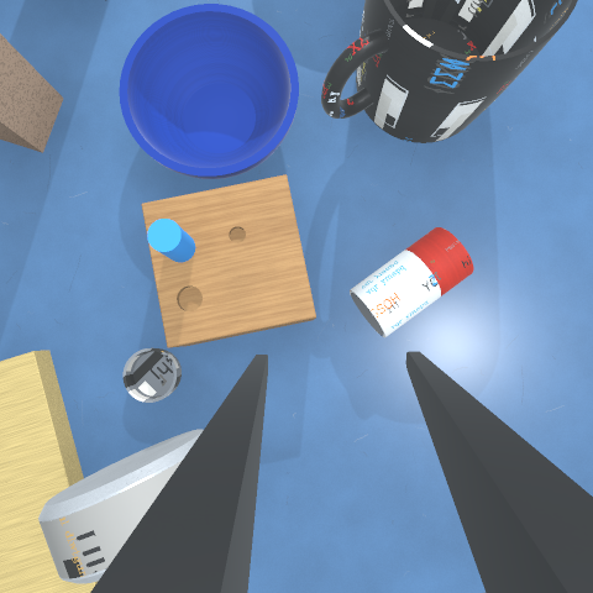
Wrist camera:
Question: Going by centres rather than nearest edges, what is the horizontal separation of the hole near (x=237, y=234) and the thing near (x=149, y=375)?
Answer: 9.0 cm

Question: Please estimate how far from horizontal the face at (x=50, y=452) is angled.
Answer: 0 deg

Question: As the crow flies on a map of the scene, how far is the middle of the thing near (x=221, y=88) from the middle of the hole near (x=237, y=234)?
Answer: 8.3 cm

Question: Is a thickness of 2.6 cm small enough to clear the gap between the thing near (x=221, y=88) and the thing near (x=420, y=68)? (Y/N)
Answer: N

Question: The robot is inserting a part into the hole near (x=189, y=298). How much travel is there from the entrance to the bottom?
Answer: 0.4 cm

